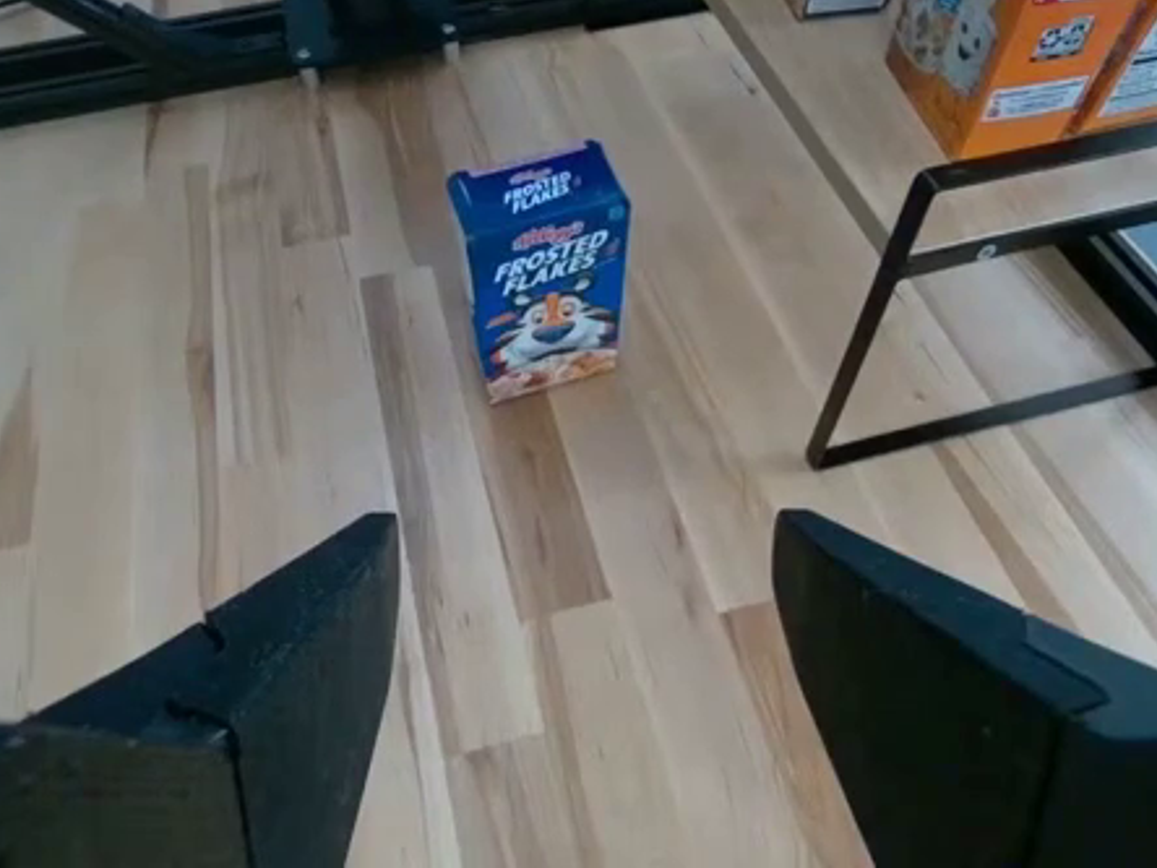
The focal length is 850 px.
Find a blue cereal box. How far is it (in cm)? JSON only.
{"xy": [538, 207], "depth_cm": 35.9}
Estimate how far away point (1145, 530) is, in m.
0.40
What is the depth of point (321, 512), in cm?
42.1
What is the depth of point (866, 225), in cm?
32.2
